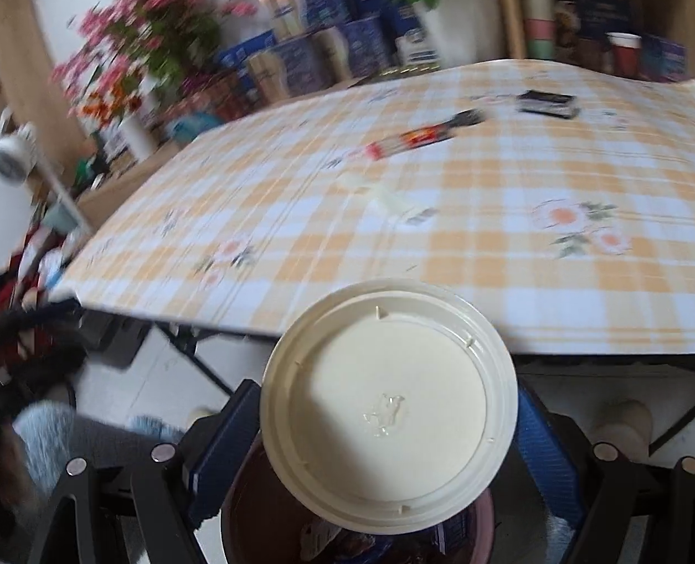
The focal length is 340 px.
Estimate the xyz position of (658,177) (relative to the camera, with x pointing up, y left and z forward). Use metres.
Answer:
(0.095, -0.262, 0.191)

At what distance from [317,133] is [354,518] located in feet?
1.484

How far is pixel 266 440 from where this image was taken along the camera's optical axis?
107 millimetres

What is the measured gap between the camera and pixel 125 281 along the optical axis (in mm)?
333

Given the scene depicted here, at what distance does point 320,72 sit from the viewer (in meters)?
0.779

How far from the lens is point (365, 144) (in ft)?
1.189

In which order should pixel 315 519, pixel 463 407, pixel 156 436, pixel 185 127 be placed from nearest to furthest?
pixel 463 407 → pixel 315 519 → pixel 156 436 → pixel 185 127

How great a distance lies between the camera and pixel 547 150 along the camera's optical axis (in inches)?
10.21

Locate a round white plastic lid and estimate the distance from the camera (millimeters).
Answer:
[390, 409], 113 millimeters

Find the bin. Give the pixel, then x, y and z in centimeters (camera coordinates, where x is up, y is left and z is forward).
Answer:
[252, 547], at (-27.6, 11.0, 26.8)

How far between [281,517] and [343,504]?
0.331m

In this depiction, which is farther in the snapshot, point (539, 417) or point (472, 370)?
point (472, 370)

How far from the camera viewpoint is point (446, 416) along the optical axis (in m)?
0.105

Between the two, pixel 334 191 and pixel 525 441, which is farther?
pixel 334 191

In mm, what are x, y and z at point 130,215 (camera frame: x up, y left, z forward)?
(120, 387, 510)

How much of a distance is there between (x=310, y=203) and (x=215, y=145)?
0.434 m

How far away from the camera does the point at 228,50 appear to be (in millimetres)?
886

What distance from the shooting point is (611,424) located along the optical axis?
40.5 cm

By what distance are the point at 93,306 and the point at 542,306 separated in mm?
451
